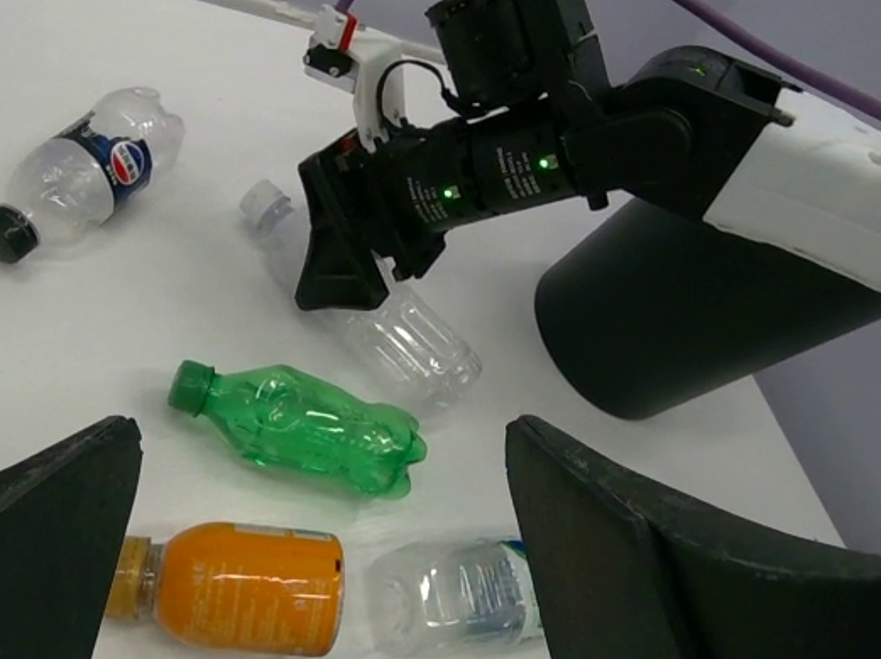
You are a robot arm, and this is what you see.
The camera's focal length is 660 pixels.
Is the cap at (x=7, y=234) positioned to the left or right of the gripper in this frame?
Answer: From what I can see, left.
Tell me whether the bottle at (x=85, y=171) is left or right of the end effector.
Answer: Left, no doubt.
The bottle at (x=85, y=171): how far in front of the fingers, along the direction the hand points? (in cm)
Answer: Around 25.4 cm forward.
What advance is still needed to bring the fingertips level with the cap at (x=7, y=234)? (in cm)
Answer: Something like 20.4 cm.
